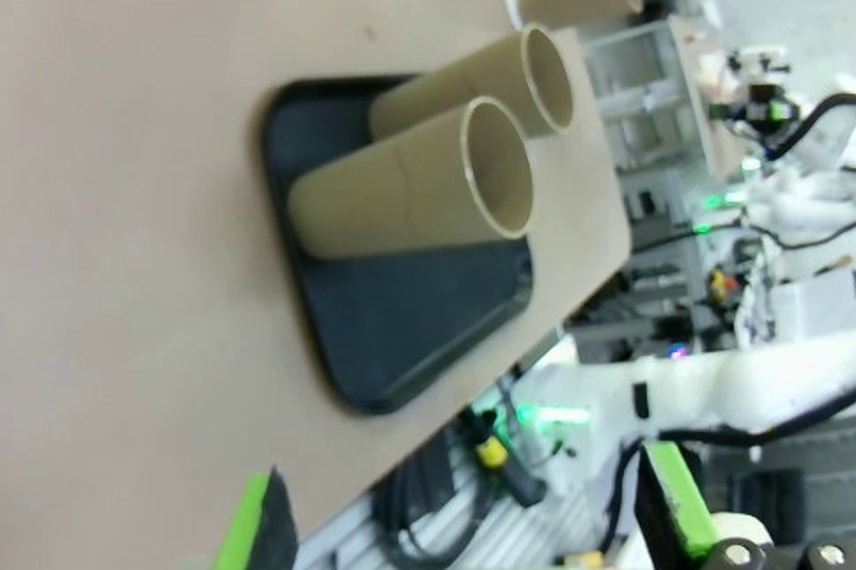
> How long is the cup at pixel column 449, row 183 please?
(1) 16 centimeters
(2) 24 centimeters
(1) 16 centimeters
> Between the black tray at pixel column 394, row 317 and the cup at pixel column 449, row 183, what's closest to the camera?
(1) the black tray
(2) the cup
(2) the cup
> Looking at the cup at pixel column 449, row 183, how wide is it?
(1) 15 centimeters
(2) 7 centimeters
(2) 7 centimeters
